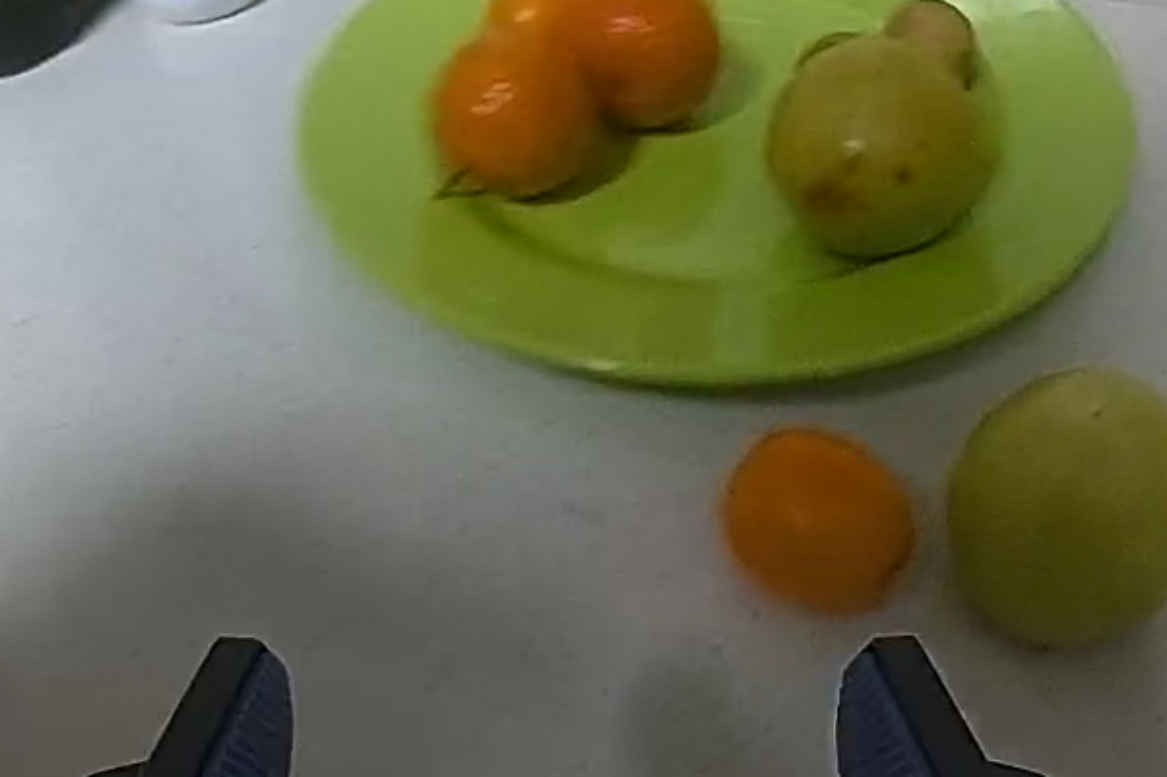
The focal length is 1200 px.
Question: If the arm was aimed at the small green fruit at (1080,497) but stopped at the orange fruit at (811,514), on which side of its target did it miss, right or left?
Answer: Left.

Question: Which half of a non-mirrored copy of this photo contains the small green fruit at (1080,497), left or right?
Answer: Right.

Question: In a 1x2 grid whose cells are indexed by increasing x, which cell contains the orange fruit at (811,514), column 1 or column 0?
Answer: Column 1.

